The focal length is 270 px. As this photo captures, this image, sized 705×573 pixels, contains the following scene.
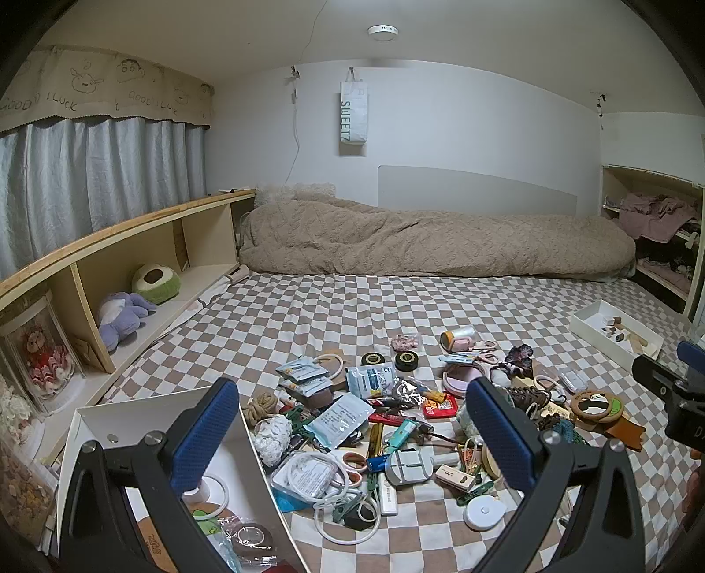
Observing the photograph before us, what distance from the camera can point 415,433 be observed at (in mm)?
381

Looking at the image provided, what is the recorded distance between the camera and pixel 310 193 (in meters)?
1.047

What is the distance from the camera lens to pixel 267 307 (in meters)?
0.754

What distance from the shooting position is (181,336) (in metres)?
0.588

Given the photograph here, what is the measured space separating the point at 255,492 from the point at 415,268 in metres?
0.880

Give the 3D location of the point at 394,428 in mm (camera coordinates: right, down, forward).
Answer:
(73, 206, 406)

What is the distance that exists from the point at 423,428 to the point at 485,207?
3.802 ft

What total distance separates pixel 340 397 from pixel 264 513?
0.787 feet

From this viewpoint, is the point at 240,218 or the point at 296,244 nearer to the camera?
the point at 296,244

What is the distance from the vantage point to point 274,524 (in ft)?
0.770

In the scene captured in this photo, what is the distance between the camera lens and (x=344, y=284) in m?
0.917

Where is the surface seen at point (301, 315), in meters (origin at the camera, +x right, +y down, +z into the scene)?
(-0.129, 0.035, 0.717)

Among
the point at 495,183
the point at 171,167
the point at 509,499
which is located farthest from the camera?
the point at 495,183

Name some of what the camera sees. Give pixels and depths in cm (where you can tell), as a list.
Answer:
- checkered blanket (309,318): 70.7 cm
- white ring (212,485)
- white box (132,423): 25.9 cm
- tape roll (251,536)

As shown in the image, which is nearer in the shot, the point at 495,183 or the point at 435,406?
the point at 435,406

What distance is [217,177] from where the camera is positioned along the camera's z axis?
1.175 meters

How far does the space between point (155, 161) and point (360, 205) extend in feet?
2.983

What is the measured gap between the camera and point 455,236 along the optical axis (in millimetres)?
991
